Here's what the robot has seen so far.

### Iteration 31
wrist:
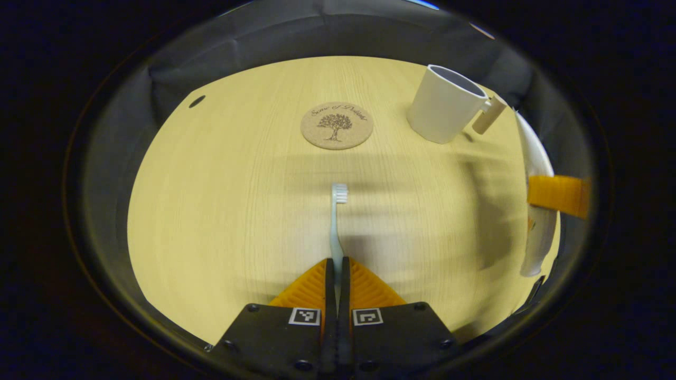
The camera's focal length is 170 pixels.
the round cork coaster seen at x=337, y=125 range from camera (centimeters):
19.4
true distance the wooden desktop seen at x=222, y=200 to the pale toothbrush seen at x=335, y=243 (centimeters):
14.1
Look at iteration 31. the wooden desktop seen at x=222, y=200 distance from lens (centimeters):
16.2

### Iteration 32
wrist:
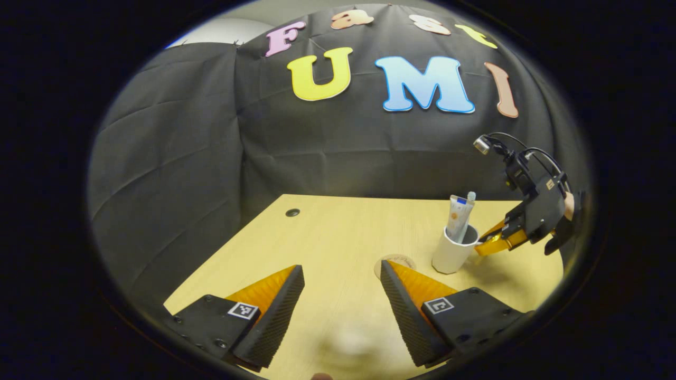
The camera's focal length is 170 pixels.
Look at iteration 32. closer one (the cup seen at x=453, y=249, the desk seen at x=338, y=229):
cup
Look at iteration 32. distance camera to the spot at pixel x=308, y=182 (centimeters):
86.6
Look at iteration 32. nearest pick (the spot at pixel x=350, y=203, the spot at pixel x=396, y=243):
spot at pixel x=396, y=243
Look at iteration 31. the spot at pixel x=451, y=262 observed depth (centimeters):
13.8
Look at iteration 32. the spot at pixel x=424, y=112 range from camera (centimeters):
58.1
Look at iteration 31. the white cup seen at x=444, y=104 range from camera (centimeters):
13.0
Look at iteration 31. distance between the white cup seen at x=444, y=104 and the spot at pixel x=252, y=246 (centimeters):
26.6
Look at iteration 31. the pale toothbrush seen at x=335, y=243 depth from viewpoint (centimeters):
14.8
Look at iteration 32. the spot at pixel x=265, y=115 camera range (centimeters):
78.3
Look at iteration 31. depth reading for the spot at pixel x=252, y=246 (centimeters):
14.6
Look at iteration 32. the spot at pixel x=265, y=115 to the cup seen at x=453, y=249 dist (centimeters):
102.6
